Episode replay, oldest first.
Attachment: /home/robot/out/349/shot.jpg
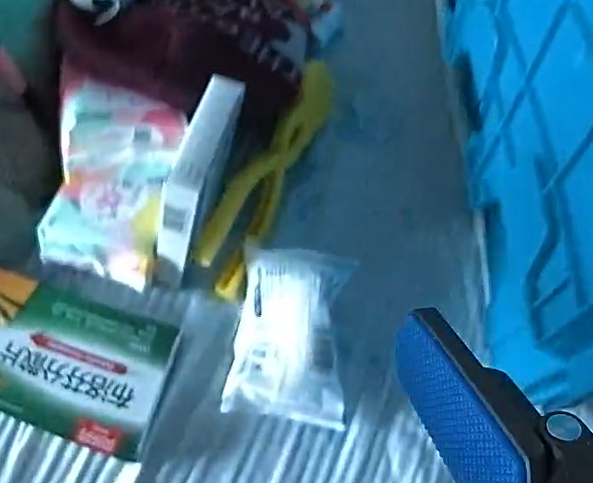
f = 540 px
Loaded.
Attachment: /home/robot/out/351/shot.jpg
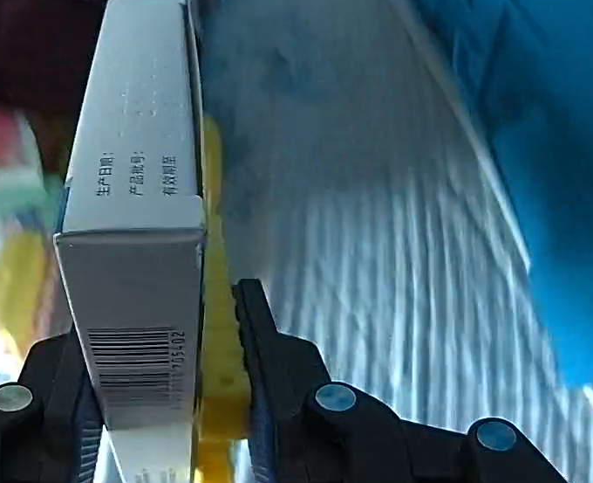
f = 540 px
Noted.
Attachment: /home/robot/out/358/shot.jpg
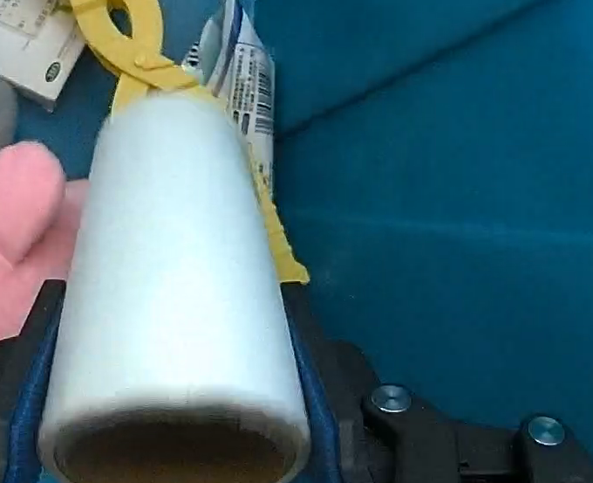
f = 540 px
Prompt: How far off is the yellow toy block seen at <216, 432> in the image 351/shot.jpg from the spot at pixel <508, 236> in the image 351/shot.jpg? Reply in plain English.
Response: Straight-line distance, the spot at pixel <508, 236> in the image 351/shot.jpg to the yellow toy block seen at <216, 432> in the image 351/shot.jpg: 20.5 centimetres.

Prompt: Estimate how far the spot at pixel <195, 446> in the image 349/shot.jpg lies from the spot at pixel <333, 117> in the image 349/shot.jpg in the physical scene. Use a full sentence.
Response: The spot at pixel <333, 117> in the image 349/shot.jpg and the spot at pixel <195, 446> in the image 349/shot.jpg sit about 25.5 centimetres from each other.

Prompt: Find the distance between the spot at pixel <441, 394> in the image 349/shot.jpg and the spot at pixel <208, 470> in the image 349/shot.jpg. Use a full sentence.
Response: The distance separating the spot at pixel <441, 394> in the image 349/shot.jpg and the spot at pixel <208, 470> in the image 349/shot.jpg is roughly 21.2 centimetres.

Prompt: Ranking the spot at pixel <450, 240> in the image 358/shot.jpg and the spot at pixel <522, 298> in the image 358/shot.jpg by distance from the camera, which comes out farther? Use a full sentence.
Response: Of the spot at pixel <450, 240> in the image 358/shot.jpg and the spot at pixel <522, 298> in the image 358/shot.jpg, the one farther from the camera is the spot at pixel <450, 240> in the image 358/shot.jpg.

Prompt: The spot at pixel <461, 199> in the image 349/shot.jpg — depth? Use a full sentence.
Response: The camera sees the spot at pixel <461, 199> in the image 349/shot.jpg at a depth of 39.0 centimetres.

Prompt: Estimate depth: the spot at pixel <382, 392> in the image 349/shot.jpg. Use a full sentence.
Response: The scene depth at the spot at pixel <382, 392> in the image 349/shot.jpg is 31.6 centimetres.

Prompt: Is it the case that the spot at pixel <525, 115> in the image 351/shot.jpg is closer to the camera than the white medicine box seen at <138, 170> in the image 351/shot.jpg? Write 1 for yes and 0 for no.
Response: 0

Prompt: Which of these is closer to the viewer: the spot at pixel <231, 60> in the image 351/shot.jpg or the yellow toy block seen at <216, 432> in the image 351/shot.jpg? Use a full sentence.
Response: Looking at the spot at pixel <231, 60> in the image 351/shot.jpg and the yellow toy block seen at <216, 432> in the image 351/shot.jpg, the camera sits closer to the yellow toy block seen at <216, 432> in the image 351/shot.jpg.

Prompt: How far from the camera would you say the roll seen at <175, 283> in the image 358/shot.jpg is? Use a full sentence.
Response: The distance between the camera and the roll seen at <175, 283> in the image 358/shot.jpg comes out to 9.4 centimetres.

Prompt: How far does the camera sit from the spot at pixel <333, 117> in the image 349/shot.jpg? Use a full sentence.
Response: From the lens, the spot at pixel <333, 117> in the image 349/shot.jpg is about 40.8 centimetres away.

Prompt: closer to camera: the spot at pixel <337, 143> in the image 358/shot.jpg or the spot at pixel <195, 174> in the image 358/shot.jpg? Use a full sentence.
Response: Of the two, the spot at pixel <337, 143> in the image 358/shot.jpg and the spot at pixel <195, 174> in the image 358/shot.jpg, the one nearest the camera is the spot at pixel <195, 174> in the image 358/shot.jpg.

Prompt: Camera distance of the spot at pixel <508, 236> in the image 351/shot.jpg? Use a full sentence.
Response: Relative to the camera, the spot at pixel <508, 236> in the image 351/shot.jpg sits at a depth of 25.7 centimetres.

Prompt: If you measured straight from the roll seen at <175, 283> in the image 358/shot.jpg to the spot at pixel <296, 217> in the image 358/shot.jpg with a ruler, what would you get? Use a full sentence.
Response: Between the roll seen at <175, 283> in the image 358/shot.jpg and the spot at pixel <296, 217> in the image 358/shot.jpg, the distance is 11.7 centimetres.

